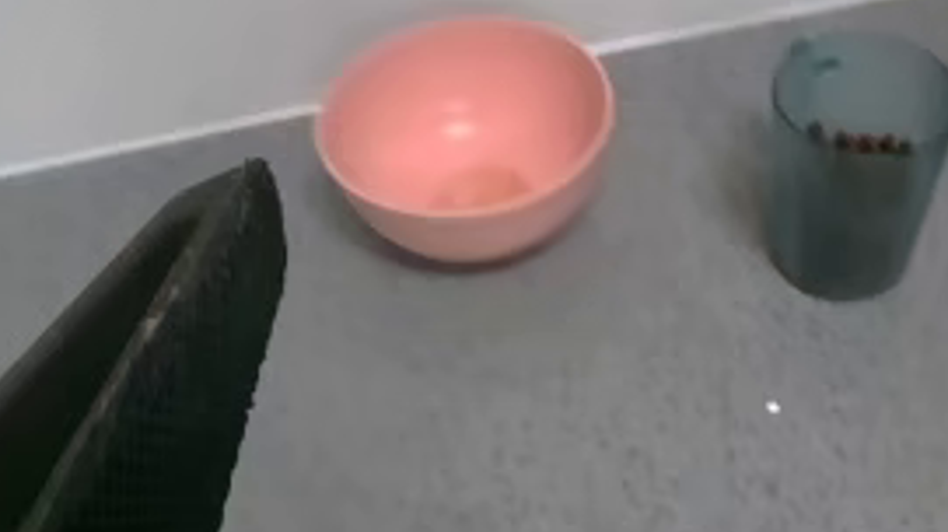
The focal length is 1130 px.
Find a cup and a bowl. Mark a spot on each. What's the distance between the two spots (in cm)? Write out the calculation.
Cup: at (862, 159), depth ≈ 48.0 cm
Bowl: at (467, 131), depth ≈ 62.7 cm
Gap across the image ≈ 18.7 cm
Depth gap = 62.7 − 48.0 = 14.7 cm
Straight-line distance = √(gap across the image² + depth gap²) = √(18.7² + 14.7²) = 23.8 cm
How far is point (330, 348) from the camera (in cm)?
56.2
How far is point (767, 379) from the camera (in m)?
0.54
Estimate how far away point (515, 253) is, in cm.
56.7
